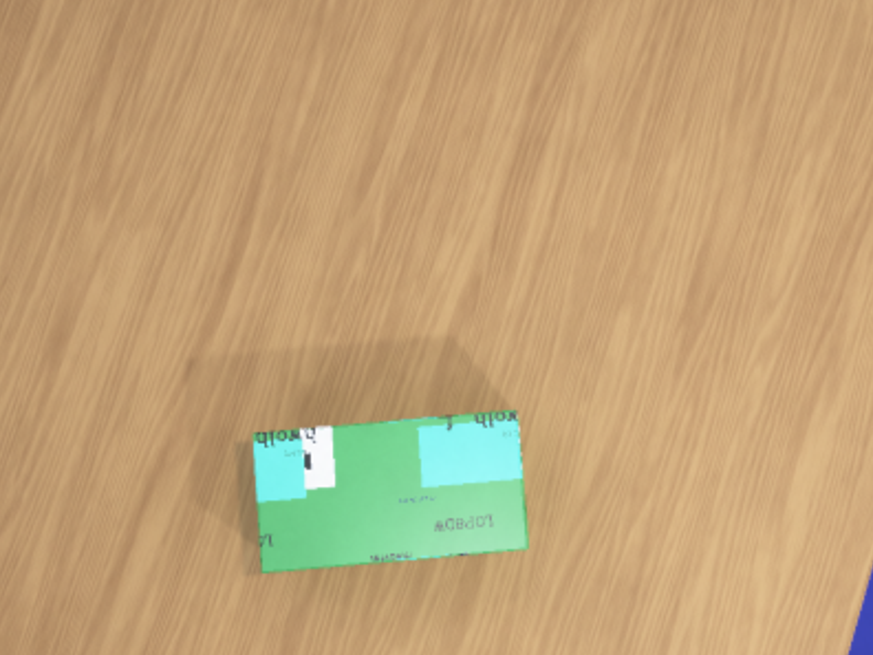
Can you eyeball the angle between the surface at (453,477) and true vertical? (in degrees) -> 90
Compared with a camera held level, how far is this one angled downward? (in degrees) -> 81
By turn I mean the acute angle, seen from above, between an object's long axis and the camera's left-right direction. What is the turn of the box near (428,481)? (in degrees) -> 5
